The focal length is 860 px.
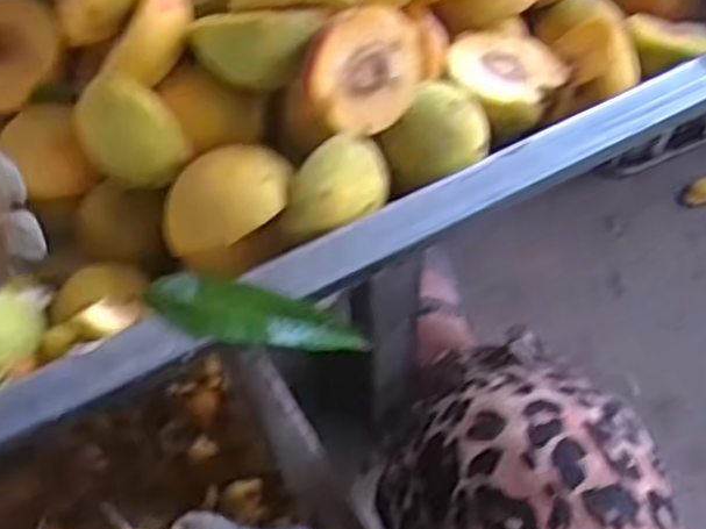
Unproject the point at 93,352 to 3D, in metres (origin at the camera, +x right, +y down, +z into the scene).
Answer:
(-0.107, 0.037, 0.355)

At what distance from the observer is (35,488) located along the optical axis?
0.623 metres

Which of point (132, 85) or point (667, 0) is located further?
point (667, 0)

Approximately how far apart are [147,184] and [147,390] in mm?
294

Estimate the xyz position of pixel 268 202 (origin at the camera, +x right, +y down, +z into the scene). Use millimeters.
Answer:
(-37, -27, 373)

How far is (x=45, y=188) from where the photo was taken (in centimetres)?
40.9

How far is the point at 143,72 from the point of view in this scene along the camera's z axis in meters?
0.381

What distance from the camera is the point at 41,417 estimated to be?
0.342 meters

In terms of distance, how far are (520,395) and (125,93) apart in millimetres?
215

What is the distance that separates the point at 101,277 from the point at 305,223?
96 millimetres

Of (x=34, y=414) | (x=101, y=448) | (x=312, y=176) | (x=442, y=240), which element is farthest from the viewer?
(x=442, y=240)

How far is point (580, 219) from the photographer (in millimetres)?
865

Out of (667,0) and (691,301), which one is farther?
(691,301)

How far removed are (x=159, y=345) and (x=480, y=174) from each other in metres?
0.163

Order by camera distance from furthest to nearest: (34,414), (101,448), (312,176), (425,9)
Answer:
(101,448) > (425,9) > (312,176) > (34,414)

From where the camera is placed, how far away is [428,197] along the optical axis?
1.281 feet

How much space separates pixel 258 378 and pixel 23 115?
0.692 ft

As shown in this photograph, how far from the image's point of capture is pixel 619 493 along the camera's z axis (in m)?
0.346

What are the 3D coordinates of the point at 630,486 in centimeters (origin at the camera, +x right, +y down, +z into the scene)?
(11.4, 9.1, 35.1)

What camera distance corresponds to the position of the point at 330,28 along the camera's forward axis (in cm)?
36.4

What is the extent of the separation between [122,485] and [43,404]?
295 mm

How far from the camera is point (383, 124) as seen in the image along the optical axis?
0.390 m

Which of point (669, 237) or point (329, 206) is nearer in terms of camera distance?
point (329, 206)
